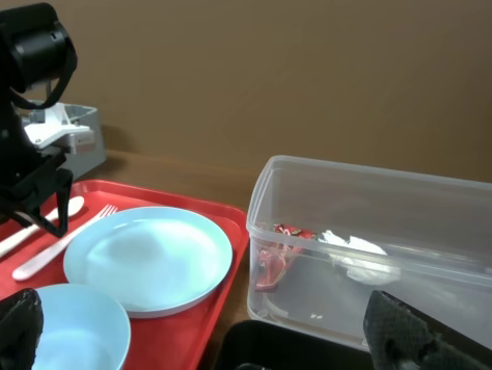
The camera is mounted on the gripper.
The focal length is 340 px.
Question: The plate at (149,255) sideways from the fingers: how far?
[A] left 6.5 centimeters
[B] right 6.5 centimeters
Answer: [A] left 6.5 centimeters

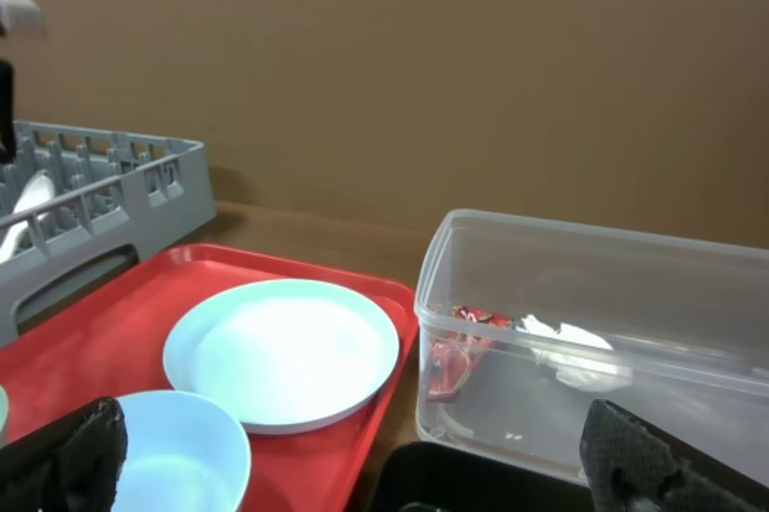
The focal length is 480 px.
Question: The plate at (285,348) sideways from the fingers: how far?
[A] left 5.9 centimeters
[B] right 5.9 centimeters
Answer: [A] left 5.9 centimeters

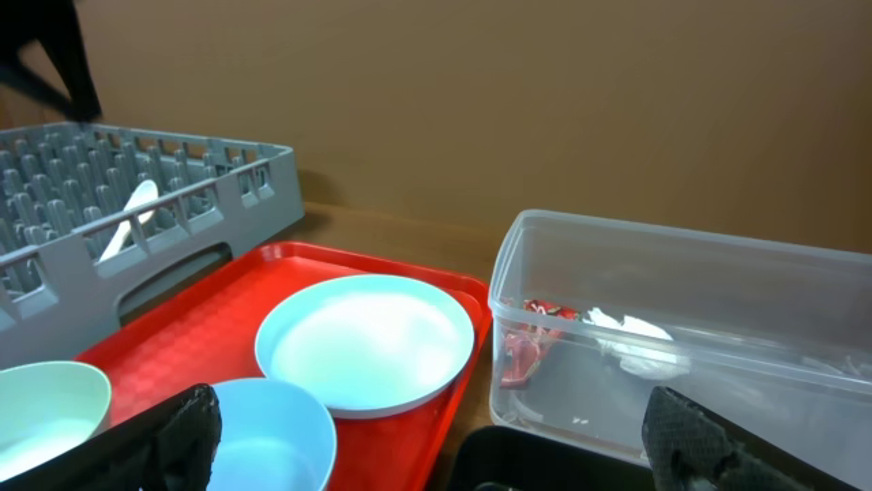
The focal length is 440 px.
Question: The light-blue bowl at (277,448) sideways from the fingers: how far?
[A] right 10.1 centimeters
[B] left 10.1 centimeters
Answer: [B] left 10.1 centimeters

